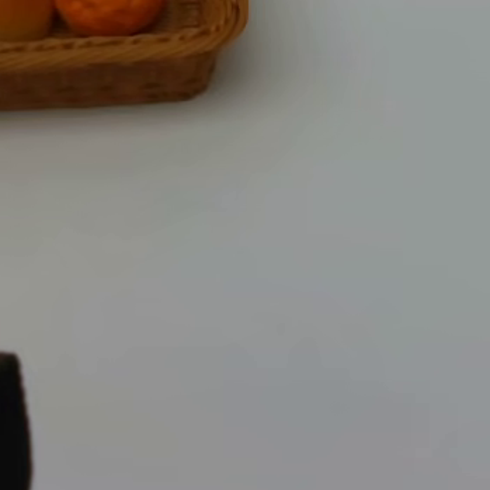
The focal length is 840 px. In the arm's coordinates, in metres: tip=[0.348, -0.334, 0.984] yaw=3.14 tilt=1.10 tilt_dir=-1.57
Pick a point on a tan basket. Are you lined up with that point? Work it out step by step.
Tan basket: pixel (48, 68)
Going straight down, the gripper lands: below the image
Error right in the image ≈ -0.152 m
Error up in the image ≈ 0.297 m
Image right, in the arm's axes = (cos(yaw), sin(yaw)) = (cos(3.14), sin(3.14)) = (-1.000, 0.002)
Image up, in the arm's axes = (-sin(yaw), cos(yaw)) = (-0.002, -1.000)
Move = error right × image right + error up × image up = -0.152 × (-1.000, 0.002) + 0.297 × (-0.002, -1.000) = (0.151, -0.297) m
Target = tip + move = (0.348, -0.334) + (0.151, -0.297) = (0.499, -0.631) m
Distance to move = √(0.151² + (-0.297)²) = 0.333 m
Lined up (within 0.02 m)? 0.333 ≥ 0.02, so no
